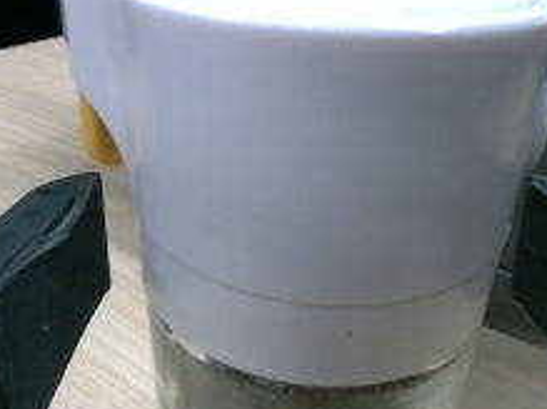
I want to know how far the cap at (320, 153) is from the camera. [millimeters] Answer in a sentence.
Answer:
Its depth is about 58 mm.
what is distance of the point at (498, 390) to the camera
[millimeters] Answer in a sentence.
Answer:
It's 179 mm away.
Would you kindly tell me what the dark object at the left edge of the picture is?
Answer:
A gripper finger
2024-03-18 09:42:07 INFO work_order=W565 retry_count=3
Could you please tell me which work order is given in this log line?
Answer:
The work order is W565.
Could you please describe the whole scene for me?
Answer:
A close-up view shows a container with a large white plastic top and a clear lower part, standing on a pale wood-grain surface. Dark gripper fingers are visible on either side of it. A bit of something yellow-orange shows behind the white part on the left.
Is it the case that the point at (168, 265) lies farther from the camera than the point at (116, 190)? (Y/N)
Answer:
N
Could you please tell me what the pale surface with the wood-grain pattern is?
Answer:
It looks like a light wooden tabletop.
